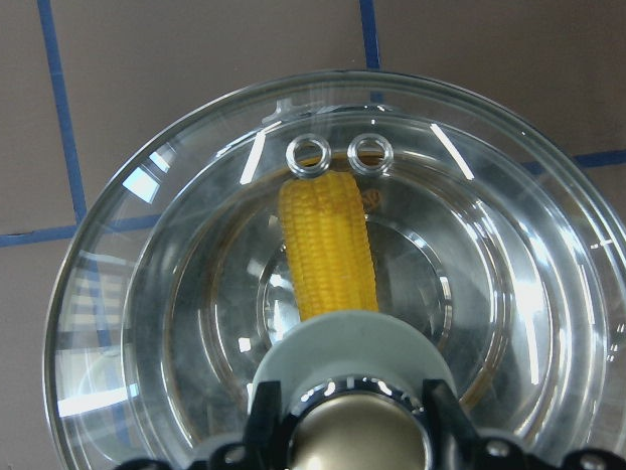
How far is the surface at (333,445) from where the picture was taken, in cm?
The z-distance from the camera to the surface at (333,445) is 13.4 centimetres.
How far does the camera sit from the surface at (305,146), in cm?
The surface at (305,146) lies at roughly 22.3 centimetres from the camera.
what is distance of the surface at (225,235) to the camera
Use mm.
The camera is separated from the surface at (225,235) by 262 millimetres.
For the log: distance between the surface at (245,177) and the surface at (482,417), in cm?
The 3D distance between the surface at (245,177) and the surface at (482,417) comes to 19.9 centimetres.
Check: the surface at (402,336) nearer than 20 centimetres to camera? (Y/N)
Y
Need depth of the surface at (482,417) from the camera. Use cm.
The surface at (482,417) is at a depth of 27.9 centimetres.
